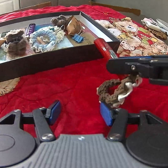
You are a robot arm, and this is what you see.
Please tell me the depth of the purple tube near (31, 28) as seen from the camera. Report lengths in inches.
10.4 inches.
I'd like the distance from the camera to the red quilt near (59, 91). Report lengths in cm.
18.1 centimetres.
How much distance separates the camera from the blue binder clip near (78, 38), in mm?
265 millimetres.
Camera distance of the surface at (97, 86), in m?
0.198 metres.
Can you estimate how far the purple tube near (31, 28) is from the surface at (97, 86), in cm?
23.3 centimetres.
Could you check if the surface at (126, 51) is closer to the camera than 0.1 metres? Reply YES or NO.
NO.
